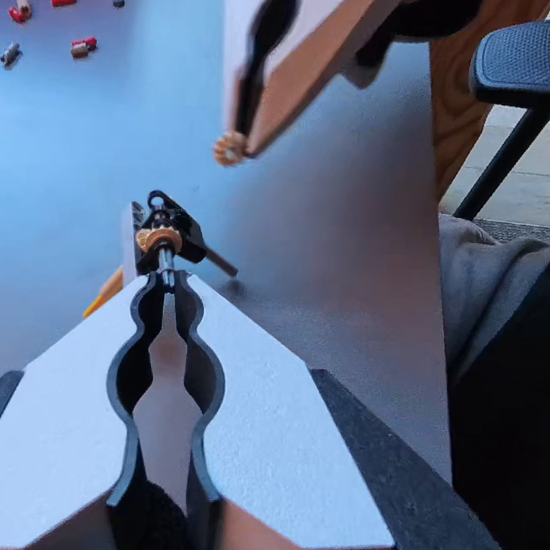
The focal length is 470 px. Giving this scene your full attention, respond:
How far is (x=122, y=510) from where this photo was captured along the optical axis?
0.063 meters

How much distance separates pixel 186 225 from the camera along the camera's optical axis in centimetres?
17.2

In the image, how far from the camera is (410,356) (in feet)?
0.631

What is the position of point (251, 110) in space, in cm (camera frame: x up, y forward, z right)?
(5.5, 17.0, -1.1)

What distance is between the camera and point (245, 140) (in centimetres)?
16.9

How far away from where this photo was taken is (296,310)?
198 millimetres

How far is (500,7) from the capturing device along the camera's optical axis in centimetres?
78.6

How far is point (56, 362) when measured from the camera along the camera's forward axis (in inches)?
3.50

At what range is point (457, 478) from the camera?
0.274m

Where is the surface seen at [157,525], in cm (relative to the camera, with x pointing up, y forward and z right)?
(-8.3, 14.0, -3.9)

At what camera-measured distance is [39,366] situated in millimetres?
87
